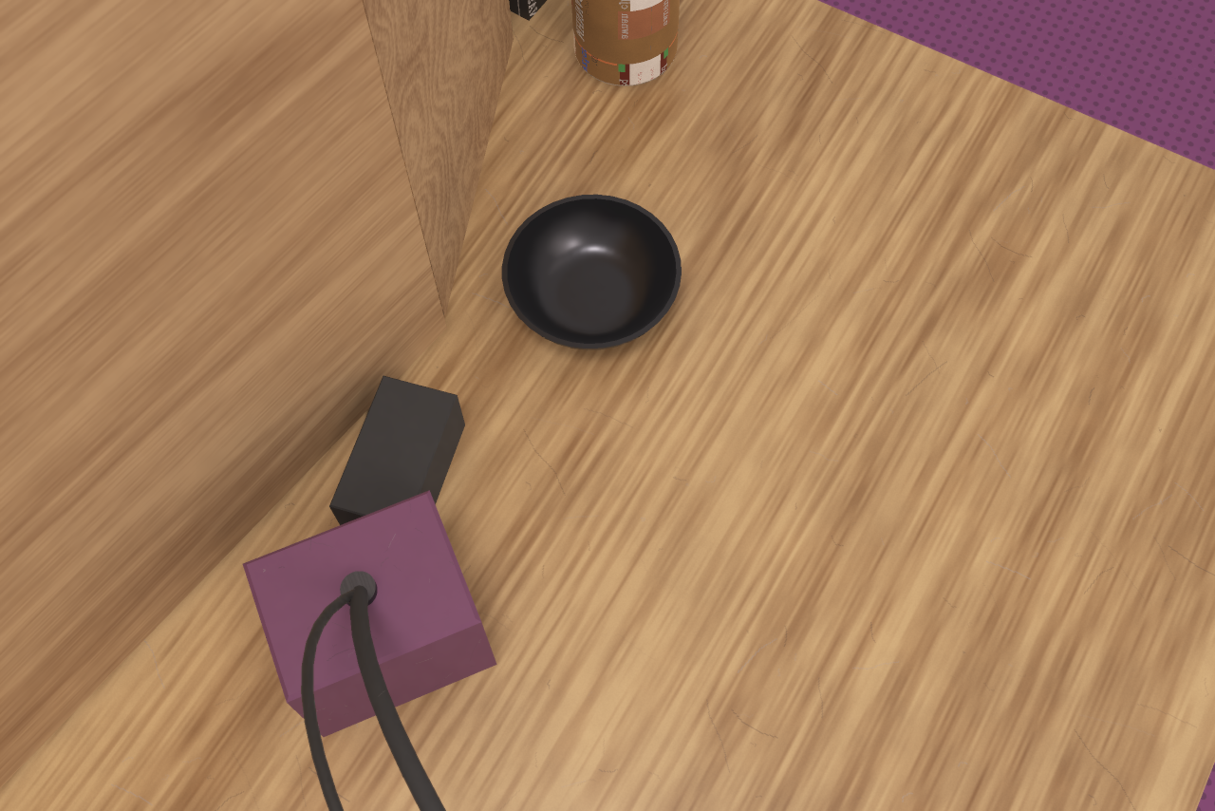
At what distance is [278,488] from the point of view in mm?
686

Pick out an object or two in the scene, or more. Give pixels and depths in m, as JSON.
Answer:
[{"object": "bowl", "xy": [591, 272], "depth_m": 0.753}]

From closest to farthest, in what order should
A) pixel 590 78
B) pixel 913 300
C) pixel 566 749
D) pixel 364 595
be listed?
pixel 364 595
pixel 566 749
pixel 913 300
pixel 590 78

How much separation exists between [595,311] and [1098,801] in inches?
14.40

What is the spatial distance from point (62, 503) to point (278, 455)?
5.57 inches

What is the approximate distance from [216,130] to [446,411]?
232mm

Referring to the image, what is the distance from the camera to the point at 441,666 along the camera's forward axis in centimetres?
61.9

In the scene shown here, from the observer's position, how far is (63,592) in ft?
1.886

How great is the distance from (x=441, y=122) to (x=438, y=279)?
0.088 meters

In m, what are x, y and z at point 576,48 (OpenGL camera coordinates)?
(-0.019, 0.224, -0.811)

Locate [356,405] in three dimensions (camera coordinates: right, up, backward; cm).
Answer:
(-13.7, 0.0, -70.3)

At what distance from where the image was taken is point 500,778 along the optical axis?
63.3 centimetres

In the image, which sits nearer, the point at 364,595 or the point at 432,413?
the point at 364,595

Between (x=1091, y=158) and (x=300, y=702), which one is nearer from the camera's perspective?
(x=300, y=702)

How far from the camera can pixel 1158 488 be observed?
694 millimetres

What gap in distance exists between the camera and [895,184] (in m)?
0.781

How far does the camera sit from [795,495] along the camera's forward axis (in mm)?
695

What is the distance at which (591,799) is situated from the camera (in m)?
0.628
